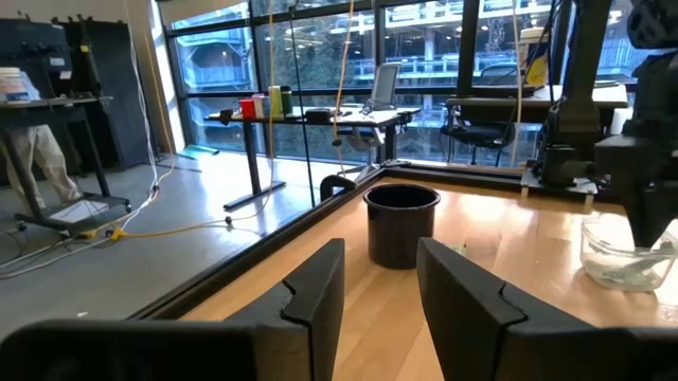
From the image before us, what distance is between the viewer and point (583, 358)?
0.134ft

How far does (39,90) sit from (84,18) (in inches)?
45.54

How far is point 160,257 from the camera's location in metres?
2.066

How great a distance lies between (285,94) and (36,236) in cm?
205.2

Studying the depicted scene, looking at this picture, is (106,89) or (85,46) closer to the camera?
(85,46)

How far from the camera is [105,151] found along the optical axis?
3650mm

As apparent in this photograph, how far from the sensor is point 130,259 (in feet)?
6.740

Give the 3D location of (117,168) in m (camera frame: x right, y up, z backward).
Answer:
(-2.500, 0.278, -3.774)

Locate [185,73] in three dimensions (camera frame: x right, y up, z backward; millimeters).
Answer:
(-1899, 1463, -4139)

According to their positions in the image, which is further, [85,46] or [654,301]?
[85,46]

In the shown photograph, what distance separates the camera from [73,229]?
7.576 ft

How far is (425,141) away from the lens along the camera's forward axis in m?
3.204

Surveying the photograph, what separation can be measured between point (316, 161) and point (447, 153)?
133.1 cm

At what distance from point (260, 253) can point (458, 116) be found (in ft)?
3.121

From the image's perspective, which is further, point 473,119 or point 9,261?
point 9,261

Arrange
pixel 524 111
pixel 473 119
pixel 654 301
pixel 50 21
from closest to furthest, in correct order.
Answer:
pixel 654 301 → pixel 524 111 → pixel 473 119 → pixel 50 21

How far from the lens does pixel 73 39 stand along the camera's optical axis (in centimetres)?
312.7

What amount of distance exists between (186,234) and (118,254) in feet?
1.364

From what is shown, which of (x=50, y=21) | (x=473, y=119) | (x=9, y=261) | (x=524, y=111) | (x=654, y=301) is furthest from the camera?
(x=50, y=21)

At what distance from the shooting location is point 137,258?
206.5cm

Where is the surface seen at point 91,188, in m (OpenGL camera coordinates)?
(-2.392, 0.047, -3.239)

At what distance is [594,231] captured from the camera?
16.70 inches

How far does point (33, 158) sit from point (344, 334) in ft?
10.545
